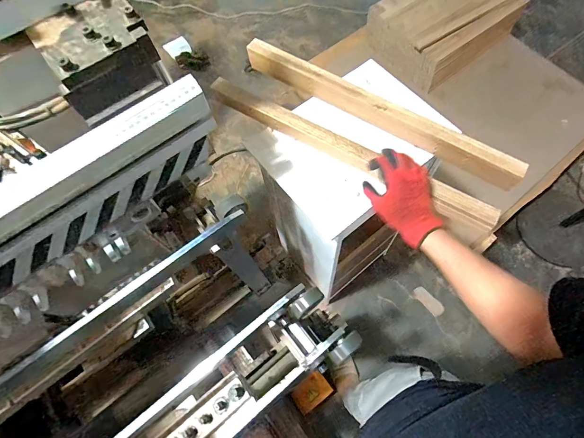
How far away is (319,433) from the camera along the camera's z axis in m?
1.11

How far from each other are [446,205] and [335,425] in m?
0.89

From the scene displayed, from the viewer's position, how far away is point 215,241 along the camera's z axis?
981 mm

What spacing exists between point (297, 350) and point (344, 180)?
347 mm

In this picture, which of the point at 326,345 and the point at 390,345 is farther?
the point at 390,345

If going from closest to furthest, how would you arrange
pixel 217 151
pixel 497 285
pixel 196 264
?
pixel 497 285 < pixel 196 264 < pixel 217 151

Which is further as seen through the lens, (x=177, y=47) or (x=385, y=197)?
(x=177, y=47)

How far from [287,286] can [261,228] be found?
524mm

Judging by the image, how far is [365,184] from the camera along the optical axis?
0.63 m

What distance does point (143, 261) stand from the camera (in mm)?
1072

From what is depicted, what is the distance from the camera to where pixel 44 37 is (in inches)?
15.86

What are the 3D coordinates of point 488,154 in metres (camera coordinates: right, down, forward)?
(0.388, -0.127, 0.643)

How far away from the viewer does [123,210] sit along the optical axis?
1.754 ft

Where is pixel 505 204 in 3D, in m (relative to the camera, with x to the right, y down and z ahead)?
(0.869, -0.061, 1.321)

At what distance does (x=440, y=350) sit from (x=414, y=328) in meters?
0.13

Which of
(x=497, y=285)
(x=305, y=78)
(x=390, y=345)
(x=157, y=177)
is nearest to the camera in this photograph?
(x=497, y=285)

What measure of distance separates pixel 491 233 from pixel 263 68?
1.13 metres

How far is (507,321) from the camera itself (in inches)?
16.65

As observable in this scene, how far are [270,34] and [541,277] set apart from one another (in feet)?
6.34

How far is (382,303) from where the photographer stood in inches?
54.97

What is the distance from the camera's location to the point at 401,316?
137.7 centimetres

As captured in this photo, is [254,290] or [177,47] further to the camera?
[177,47]

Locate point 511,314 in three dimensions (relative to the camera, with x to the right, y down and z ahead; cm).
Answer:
(28.6, 12.3, 42.1)
